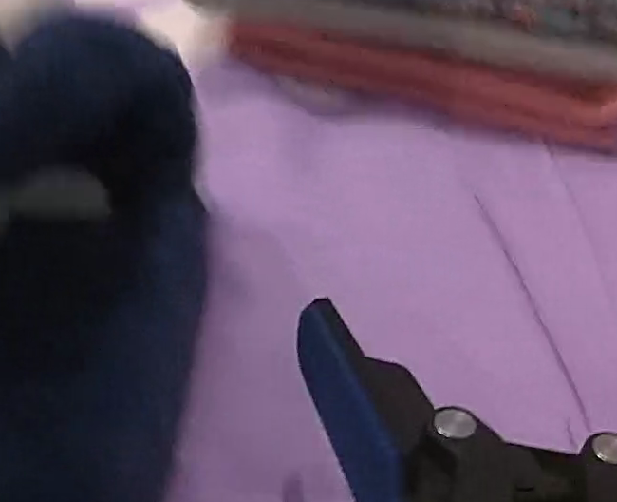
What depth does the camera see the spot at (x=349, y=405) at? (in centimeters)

9.7

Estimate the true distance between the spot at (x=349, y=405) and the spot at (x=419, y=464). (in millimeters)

19

